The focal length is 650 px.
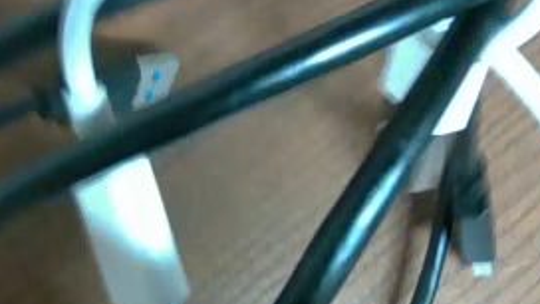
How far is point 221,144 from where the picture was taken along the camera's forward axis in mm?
160

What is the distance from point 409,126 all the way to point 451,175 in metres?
0.086

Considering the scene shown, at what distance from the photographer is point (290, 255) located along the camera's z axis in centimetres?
15.9

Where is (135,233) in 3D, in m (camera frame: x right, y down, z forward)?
(-0.023, 0.014, 0.108)

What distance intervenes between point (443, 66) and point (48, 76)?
10.1 centimetres

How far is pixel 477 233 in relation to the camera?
0.168 meters

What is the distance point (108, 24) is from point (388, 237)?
88 mm

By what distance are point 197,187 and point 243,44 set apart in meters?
0.039

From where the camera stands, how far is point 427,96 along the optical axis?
8.7 cm

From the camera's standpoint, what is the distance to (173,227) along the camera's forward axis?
0.507ft

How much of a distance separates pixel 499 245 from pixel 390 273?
0.102 ft

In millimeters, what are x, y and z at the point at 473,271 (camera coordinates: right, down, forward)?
(52, 31, 169)

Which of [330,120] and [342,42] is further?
[330,120]

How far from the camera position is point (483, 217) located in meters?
0.169

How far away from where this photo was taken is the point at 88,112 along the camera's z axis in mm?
108

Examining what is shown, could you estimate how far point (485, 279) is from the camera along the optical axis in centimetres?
16.9

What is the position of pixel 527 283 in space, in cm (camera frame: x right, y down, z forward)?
(6.7, 3.4, 17.1)

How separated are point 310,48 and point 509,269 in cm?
11.1

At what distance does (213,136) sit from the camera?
16.0cm
